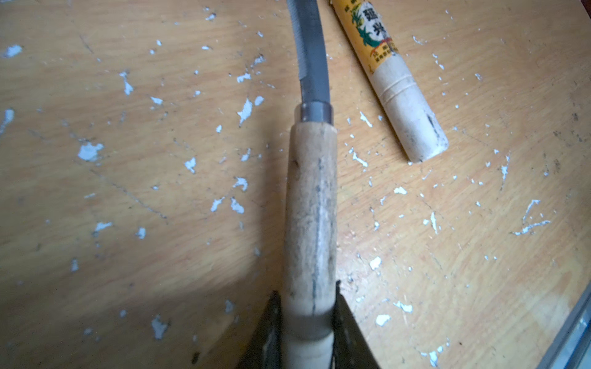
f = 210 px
| the labelled sickle at (x=400, y=92) lateral displacement | 6 centimetres to the right. |
| end-effector offset to the plain-handled sickle at (x=311, y=197) | 0 centimetres to the right / 5 centimetres up / 1 centimetre forward. |
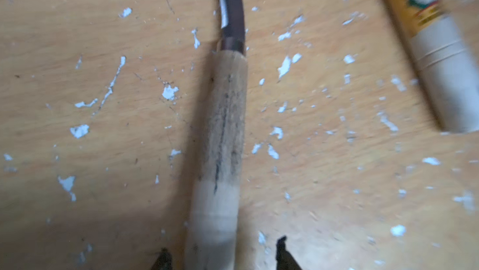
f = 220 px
| end-effector offset to the plain sickle at (x=222, y=128) | 0 centimetres to the right / 4 centimetres up / 3 centimetres forward. |
